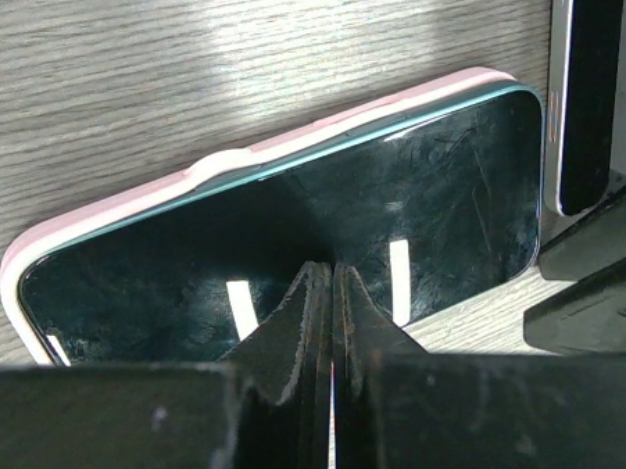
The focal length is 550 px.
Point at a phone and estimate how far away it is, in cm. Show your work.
Pixel: (412, 188)
Edge pixels: (19, 335), (542, 161)
Size in pixels = √((542 − 19)² + (335 − 161)²) = 551 px
Physical size ≈ 14.9 cm
Distance = focal length × physical size ÷ size in pixels = 550 × 14.9 ÷ 551 = 14.9 cm
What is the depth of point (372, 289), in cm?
16.4
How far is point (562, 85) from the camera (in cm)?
17.7
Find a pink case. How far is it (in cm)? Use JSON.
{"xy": [42, 239], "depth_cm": 11.9}
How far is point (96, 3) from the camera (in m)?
0.115
